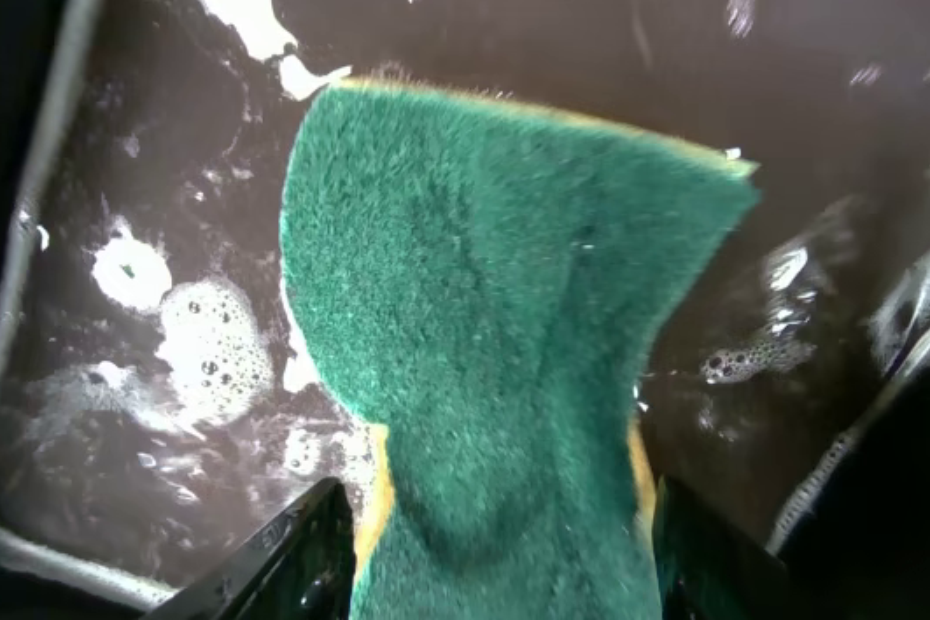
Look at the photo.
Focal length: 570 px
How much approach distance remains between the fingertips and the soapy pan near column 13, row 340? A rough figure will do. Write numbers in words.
three centimetres
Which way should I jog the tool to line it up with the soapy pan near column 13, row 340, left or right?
left
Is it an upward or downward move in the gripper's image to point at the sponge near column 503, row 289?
up
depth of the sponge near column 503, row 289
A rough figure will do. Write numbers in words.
ten centimetres
